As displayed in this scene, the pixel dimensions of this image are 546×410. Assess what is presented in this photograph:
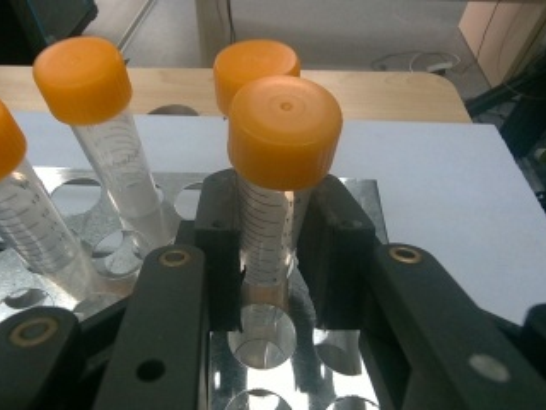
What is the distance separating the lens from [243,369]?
0.085 m

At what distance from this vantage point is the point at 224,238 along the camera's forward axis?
0.239ft

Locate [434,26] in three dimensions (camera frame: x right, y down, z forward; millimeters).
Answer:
(782, -872, 1873)

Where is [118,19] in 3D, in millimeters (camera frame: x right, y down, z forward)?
(-798, -958, 1846)

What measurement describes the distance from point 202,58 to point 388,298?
1.602m

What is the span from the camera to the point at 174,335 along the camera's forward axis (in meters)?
0.053

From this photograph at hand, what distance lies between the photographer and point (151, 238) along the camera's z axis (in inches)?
4.36

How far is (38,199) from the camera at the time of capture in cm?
8.6

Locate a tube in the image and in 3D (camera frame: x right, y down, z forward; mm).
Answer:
(268,222), at (-1, 4, 74)

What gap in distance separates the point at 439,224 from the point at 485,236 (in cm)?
2.5

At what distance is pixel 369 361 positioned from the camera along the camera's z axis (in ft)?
0.258

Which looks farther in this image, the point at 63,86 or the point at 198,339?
the point at 63,86

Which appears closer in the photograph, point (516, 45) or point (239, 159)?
point (239, 159)

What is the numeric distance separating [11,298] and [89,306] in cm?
3.4

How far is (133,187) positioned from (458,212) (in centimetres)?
19.2

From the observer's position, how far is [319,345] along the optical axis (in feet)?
0.287

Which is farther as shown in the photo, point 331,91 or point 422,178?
point 331,91

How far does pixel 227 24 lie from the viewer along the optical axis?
4.559ft
